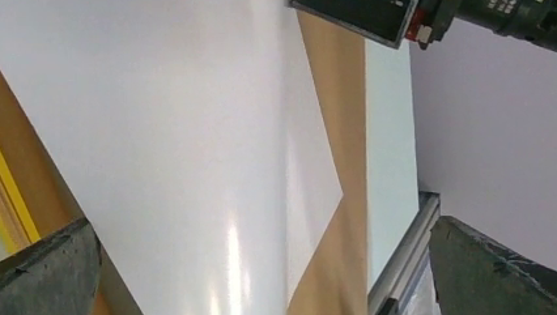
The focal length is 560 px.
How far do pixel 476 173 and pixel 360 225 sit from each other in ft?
0.95

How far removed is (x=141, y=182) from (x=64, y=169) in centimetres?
4.4

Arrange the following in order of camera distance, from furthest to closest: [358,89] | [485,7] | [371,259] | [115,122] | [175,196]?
1. [371,259]
2. [358,89]
3. [485,7]
4. [175,196]
5. [115,122]

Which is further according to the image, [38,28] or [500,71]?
[500,71]

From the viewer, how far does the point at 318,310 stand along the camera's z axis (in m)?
0.48

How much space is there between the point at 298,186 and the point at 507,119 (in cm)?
40.1

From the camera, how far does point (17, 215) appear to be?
21.7 cm

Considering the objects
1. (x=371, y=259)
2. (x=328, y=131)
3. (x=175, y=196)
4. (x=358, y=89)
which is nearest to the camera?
(x=175, y=196)

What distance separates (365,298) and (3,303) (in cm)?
51.8

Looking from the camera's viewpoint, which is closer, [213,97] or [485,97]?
[213,97]

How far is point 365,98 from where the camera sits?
1.748 feet

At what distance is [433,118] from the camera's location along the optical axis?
0.75 metres

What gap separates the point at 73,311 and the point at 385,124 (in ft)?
1.64

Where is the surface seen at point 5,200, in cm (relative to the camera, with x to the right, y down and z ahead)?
(-10.5, 1.7, 21.3)

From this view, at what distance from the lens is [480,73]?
69.8cm

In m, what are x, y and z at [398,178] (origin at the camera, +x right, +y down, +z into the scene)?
(0.137, 0.024, 0.650)

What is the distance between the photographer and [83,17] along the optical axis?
0.788 ft

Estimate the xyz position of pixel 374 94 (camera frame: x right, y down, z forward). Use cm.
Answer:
(9.5, -6.2, 56.3)

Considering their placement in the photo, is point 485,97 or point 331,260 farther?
point 485,97

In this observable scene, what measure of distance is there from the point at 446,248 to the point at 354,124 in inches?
15.12

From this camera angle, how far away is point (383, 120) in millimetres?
594

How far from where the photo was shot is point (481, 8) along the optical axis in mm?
311

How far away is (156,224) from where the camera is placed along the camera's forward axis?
0.27m
